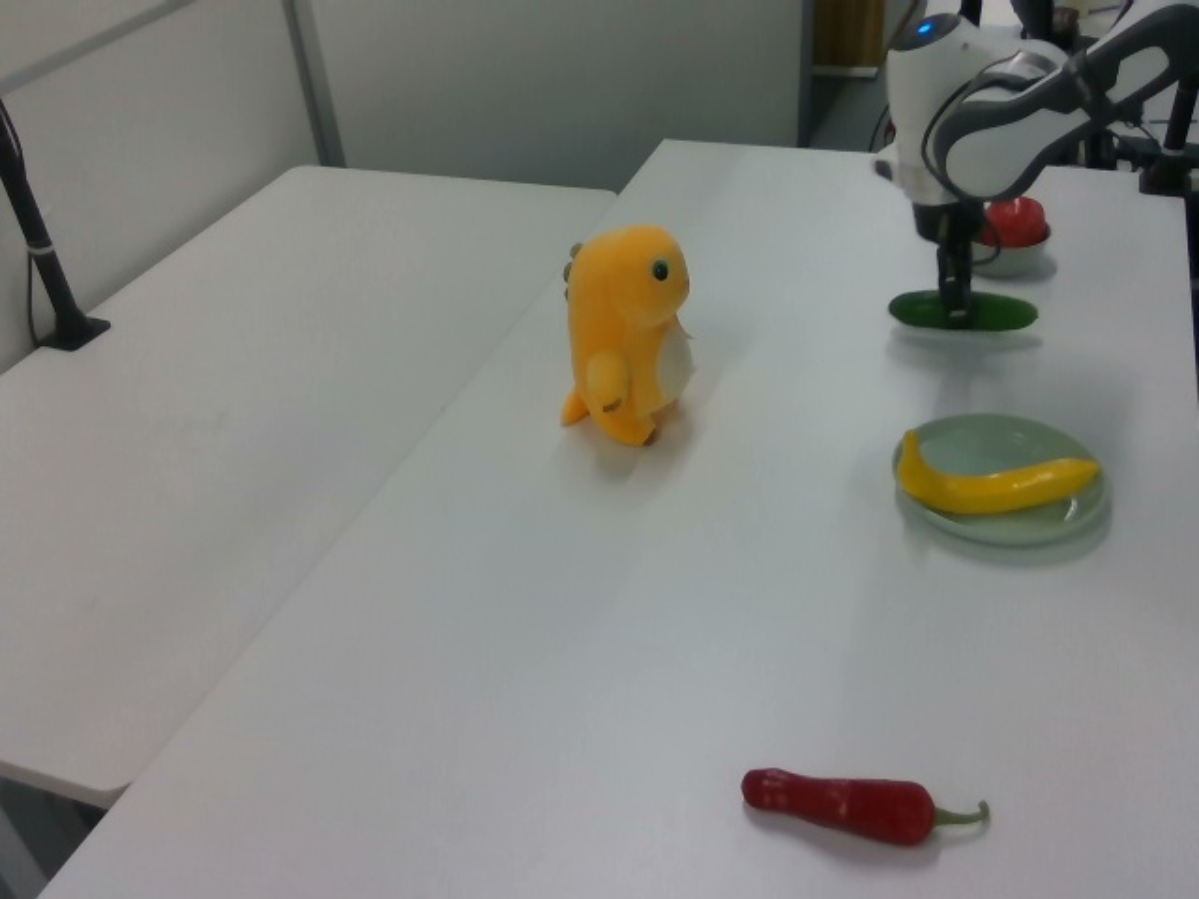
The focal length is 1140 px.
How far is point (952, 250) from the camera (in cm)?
125.2
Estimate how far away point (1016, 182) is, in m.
1.054
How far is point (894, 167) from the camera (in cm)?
123.5
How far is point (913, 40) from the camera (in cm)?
111.8
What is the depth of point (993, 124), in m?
1.031
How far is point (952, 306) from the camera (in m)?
1.289
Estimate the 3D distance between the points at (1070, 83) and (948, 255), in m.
0.299
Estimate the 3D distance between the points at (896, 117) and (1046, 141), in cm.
19.0
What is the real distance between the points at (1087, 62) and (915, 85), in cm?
19.2
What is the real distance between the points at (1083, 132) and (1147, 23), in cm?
10.1
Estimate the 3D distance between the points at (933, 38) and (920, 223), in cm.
21.4
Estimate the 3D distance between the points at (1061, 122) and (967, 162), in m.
0.087
